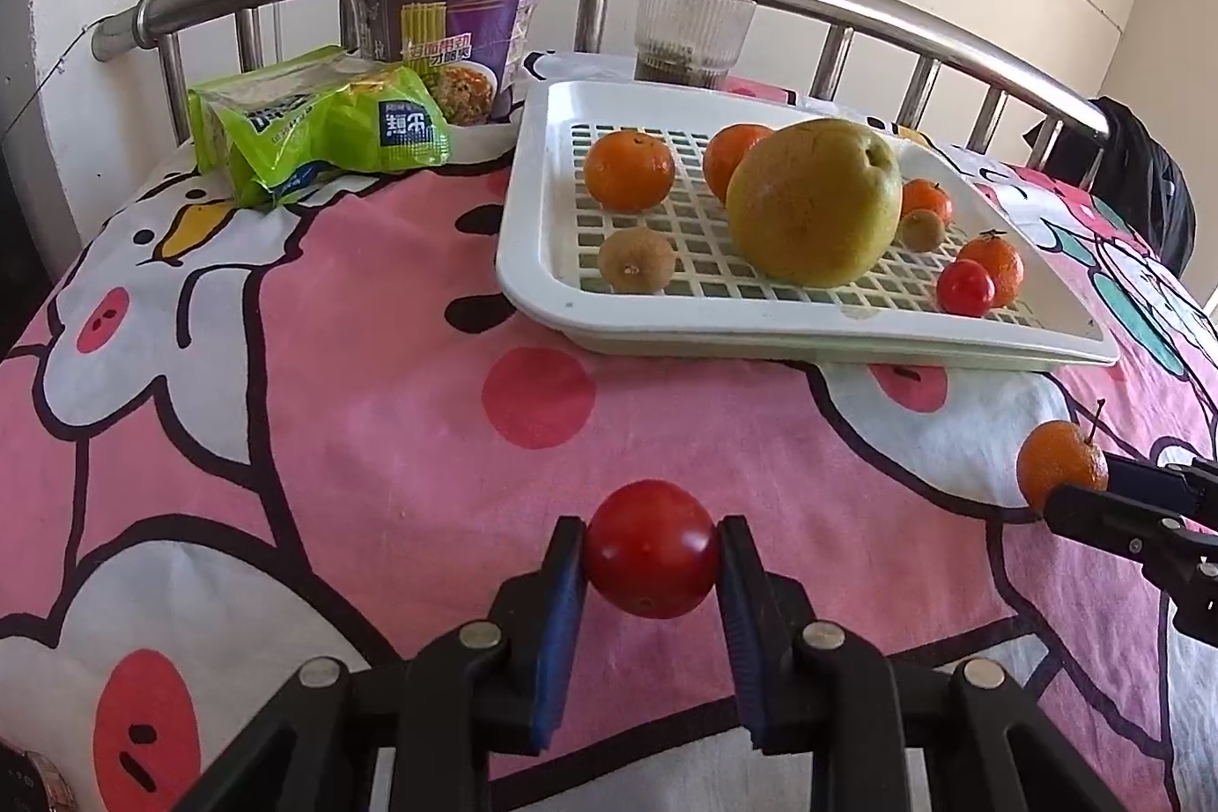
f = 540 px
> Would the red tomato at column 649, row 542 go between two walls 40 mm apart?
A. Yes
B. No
A
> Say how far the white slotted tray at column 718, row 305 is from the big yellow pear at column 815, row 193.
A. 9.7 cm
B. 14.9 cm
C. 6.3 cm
C
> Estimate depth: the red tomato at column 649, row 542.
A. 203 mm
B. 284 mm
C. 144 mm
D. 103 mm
D
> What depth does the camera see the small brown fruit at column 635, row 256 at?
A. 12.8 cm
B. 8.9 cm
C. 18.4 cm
C
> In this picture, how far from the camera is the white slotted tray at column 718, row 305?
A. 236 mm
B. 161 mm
B
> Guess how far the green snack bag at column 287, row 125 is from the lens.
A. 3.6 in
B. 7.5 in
B
